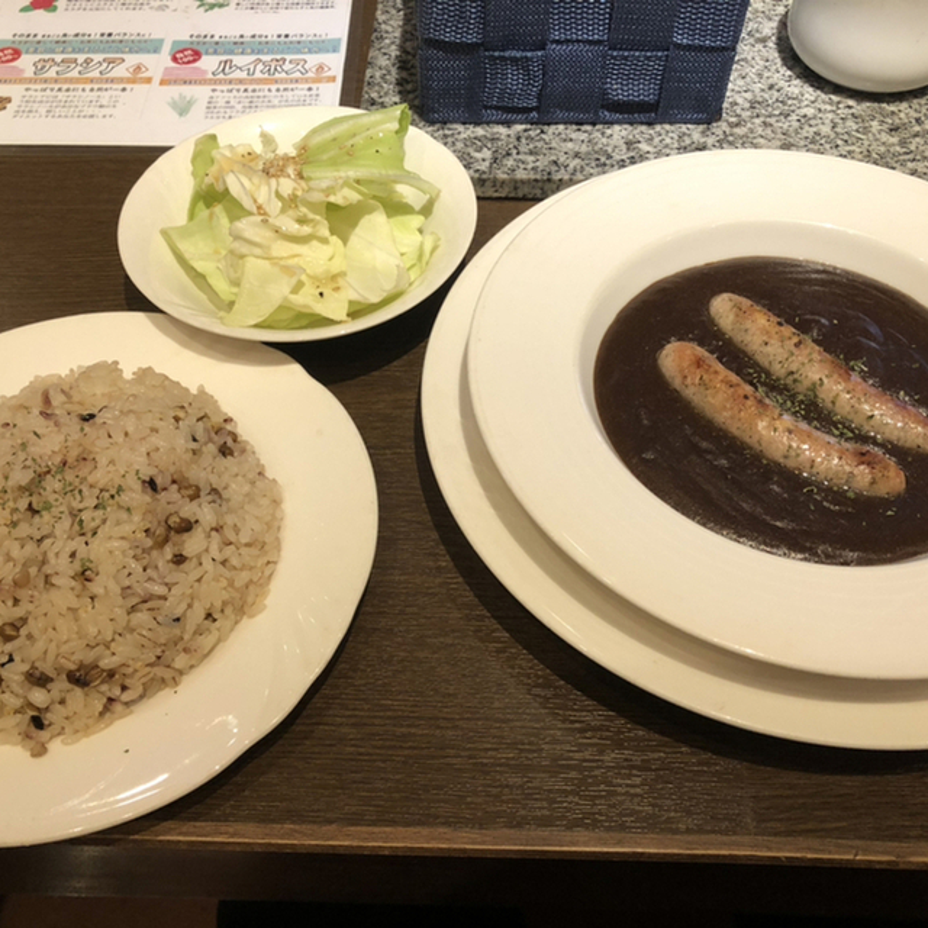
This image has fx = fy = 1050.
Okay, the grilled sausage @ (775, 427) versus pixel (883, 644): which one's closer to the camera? Pixel (883, 644) is closer.
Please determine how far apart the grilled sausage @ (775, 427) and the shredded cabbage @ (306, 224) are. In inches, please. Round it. The distance is about 8 in.
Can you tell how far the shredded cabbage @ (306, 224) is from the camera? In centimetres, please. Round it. The depth is 45 cm.
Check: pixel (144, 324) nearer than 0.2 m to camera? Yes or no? no
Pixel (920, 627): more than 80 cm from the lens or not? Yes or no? no
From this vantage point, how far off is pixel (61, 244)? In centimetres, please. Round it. Depth: 50 cm.
